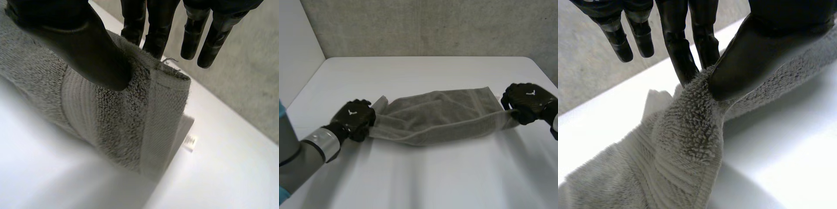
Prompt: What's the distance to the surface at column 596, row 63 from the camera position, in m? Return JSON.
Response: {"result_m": 0.60}

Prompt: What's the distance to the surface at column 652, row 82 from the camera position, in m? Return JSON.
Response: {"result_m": 0.51}

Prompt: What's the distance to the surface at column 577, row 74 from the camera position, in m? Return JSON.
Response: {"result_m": 0.58}

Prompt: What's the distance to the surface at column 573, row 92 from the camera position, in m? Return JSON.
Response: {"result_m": 0.58}

